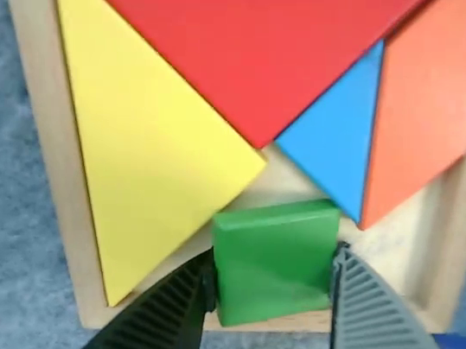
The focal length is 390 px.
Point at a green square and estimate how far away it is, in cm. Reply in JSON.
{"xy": [275, 242], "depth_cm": 10.6}
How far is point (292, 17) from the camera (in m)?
0.086
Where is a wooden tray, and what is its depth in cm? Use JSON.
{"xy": [44, 152], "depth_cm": 10.1}
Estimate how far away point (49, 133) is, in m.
0.098
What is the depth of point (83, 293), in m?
0.119
